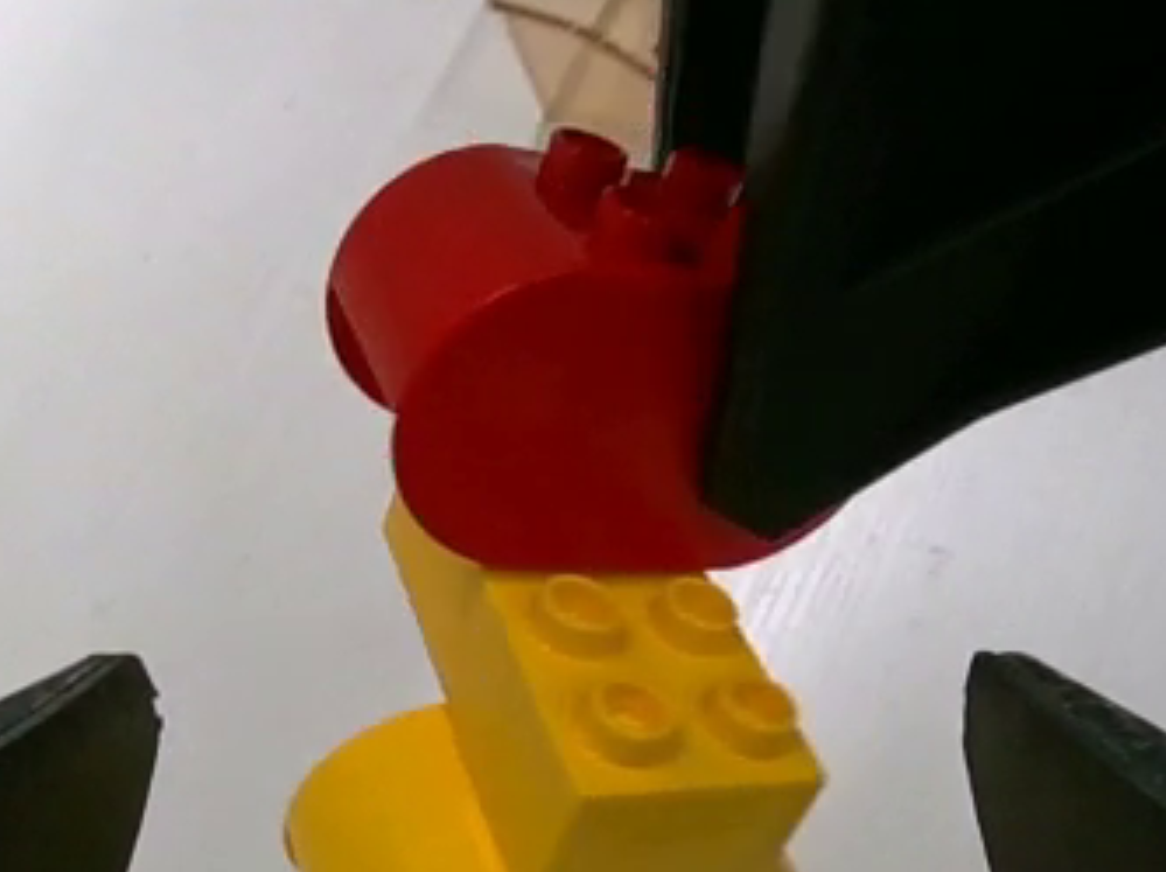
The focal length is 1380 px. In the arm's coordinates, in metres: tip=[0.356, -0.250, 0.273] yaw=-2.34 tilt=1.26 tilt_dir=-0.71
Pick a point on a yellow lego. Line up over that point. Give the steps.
Yellow lego: at (635, 751)
Spot straight below the gripper: (548, 683)
Offset right in the picture ≈ 0.010 m
Offset up in the picture ≈ -0.009 m
Picture right, in the arm's axes = (cos(yaw), sin(yaw)) = (cos(-2.34), sin(-2.34)) = (-0.696, -0.718)
Picture up, in the arm's axes = (-sin(yaw), cos(yaw)) = (0.718, -0.696)
Move = offset right × picture right + offset up × picture up = 0.010 × (-0.696, -0.718) + (-0.009) × (0.718, -0.696) = (-0.013, -0.001) m
Target = tip + move = (0.356, -0.250) + (-0.013, -0.001) = (0.343, -0.251) m
Length of the move = √((-0.013)² + (-0.001)²) = 0.013 m
Lined up before moving (within 0.02 m)? 0.013 < 0.02, so yes
